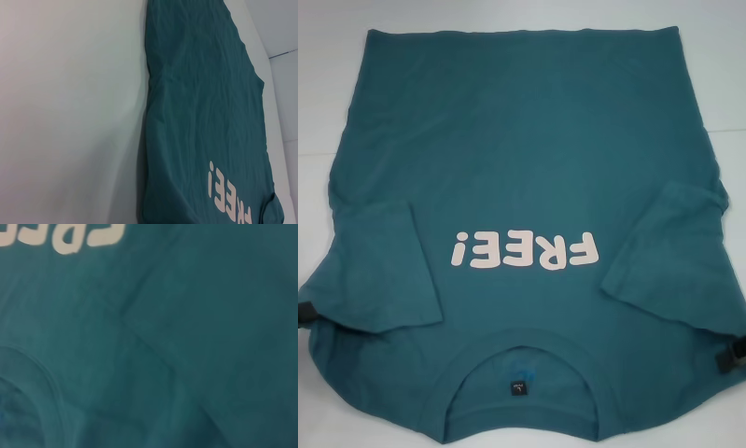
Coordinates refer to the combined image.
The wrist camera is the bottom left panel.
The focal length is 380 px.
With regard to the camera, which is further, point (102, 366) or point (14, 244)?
point (14, 244)

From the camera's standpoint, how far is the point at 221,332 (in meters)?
0.213

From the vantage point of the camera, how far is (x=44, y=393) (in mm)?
280

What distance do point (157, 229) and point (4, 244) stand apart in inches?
6.06

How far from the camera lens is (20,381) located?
296 millimetres

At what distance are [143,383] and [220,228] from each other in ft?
0.340

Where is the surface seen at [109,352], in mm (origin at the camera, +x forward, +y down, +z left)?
(255, 11, 27)

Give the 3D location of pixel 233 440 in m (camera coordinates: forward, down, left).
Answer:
(0.200, 0.055, -0.045)

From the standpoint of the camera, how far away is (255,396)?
19.7cm

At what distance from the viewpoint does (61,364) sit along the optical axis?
0.905 ft

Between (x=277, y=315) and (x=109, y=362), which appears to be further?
(x=109, y=362)

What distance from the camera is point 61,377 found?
27.4 centimetres

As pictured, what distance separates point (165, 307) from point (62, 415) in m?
0.106

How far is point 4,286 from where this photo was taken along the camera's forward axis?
0.325 metres

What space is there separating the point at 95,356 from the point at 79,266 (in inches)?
2.77

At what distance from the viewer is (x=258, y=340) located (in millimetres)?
202

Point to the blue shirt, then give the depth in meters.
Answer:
(201, 316), 0.223 meters
